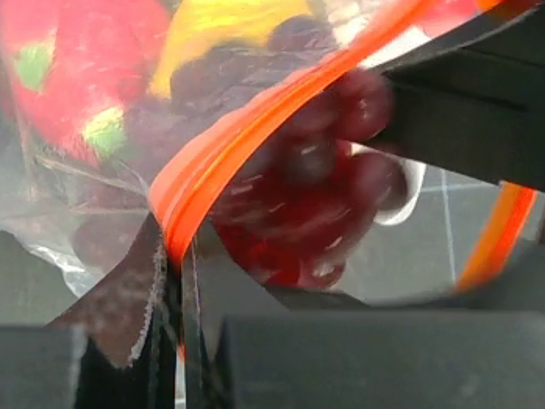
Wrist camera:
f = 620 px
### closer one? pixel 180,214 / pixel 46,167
Pixel 180,214

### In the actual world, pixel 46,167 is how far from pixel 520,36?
Roughly 21.0 cm

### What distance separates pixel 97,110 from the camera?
Roughly 25.7 cm

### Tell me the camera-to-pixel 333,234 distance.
Roughly 18.4 cm

